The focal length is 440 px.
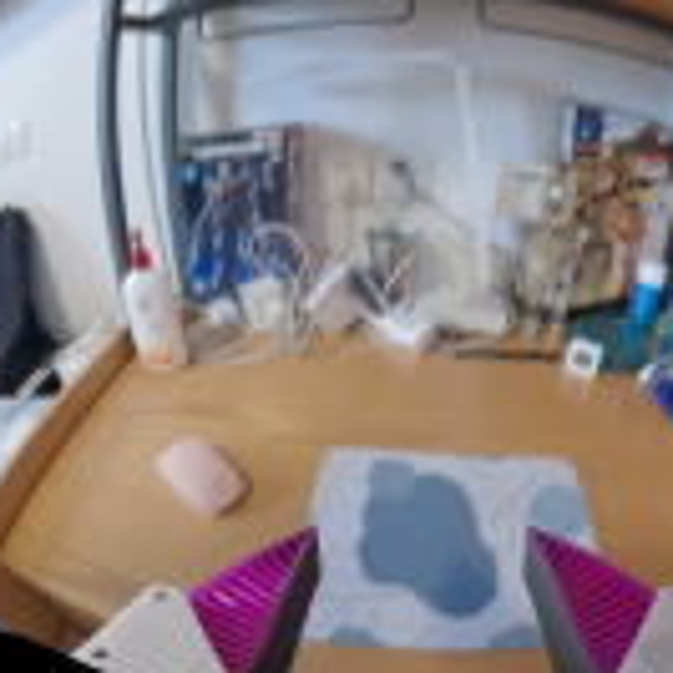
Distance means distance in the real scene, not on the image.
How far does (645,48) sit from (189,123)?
689 millimetres

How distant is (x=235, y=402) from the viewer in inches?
16.93

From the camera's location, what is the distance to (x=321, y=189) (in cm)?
62.7

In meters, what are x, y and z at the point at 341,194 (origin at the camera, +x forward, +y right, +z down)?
(0.624, 0.002, -0.206)

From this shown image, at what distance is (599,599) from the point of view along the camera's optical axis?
85 mm

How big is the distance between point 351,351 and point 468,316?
16.0 cm

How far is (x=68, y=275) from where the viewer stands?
100.6 cm

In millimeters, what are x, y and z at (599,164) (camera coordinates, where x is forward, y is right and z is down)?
(484, 339, -240)

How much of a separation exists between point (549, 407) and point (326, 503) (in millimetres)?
227

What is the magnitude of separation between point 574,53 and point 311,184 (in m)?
0.42

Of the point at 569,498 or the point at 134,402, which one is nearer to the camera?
the point at 569,498

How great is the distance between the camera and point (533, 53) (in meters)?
0.46

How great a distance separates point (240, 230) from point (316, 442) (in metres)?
0.39

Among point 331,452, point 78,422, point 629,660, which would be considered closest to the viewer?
point 629,660

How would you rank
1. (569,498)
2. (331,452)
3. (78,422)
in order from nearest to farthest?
1. (569,498)
2. (331,452)
3. (78,422)

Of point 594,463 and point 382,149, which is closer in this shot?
point 594,463

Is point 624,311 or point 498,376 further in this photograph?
point 624,311

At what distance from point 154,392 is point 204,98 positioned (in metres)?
0.44

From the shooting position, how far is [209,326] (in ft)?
1.93

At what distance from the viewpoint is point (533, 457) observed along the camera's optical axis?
0.33 metres

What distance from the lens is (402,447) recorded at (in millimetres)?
356

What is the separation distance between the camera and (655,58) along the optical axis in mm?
406

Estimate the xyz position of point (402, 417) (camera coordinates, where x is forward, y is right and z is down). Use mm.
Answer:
(391, 58, 73)
